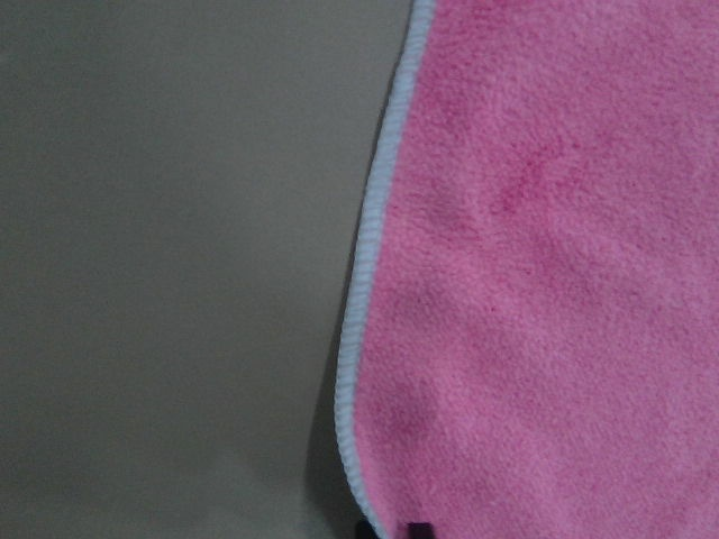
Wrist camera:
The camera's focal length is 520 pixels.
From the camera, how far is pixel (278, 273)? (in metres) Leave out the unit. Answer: 0.147
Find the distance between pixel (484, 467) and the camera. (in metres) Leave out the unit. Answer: 0.159
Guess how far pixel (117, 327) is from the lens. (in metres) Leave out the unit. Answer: 0.141
